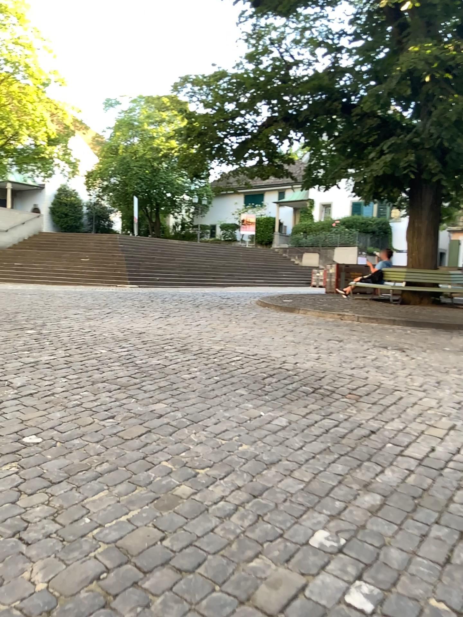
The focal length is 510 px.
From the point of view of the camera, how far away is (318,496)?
2580 mm

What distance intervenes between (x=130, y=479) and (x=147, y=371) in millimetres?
2101

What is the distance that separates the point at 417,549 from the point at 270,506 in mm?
675

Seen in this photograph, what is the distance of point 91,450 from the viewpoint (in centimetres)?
298

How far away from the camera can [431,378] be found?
15.9 feet

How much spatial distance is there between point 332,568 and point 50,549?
1.14 m

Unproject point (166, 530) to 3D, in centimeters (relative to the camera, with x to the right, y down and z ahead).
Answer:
(-28, 100, 223)

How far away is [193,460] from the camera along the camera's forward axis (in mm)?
2918

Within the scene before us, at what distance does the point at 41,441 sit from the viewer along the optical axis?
3.09 metres

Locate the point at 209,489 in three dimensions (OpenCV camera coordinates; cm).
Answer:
(-11, 96, 260)

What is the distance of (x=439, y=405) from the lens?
4.10 metres

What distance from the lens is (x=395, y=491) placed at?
8.75ft

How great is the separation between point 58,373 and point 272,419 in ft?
6.75

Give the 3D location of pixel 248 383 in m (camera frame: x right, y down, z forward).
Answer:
(0.16, 0.72, 4.48)

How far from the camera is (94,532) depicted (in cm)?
218

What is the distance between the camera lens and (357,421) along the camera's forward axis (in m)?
3.64

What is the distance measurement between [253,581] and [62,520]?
2.94 feet
